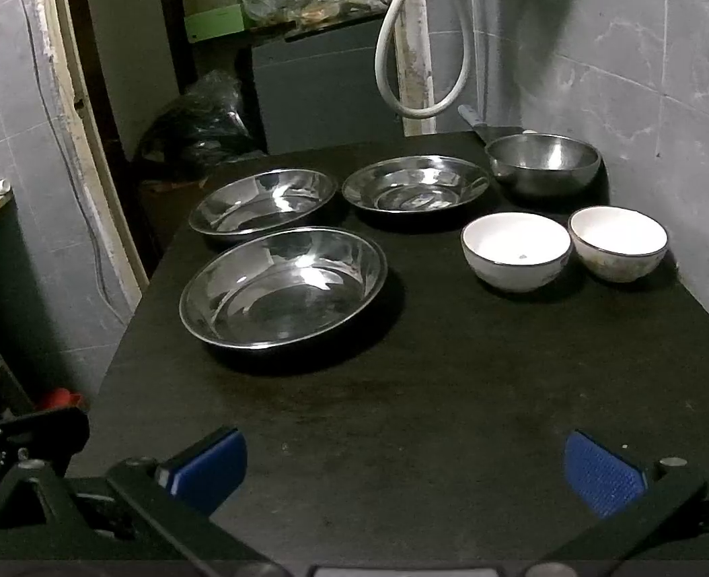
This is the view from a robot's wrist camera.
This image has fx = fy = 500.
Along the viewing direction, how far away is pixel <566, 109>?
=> 20.9 inches.
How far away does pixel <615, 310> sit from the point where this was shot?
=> 13.8 inches.
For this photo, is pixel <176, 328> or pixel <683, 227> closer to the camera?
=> Pixel <683, 227>.
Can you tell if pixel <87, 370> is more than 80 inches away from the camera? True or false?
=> False.
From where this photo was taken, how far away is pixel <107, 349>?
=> 49.0 inches.
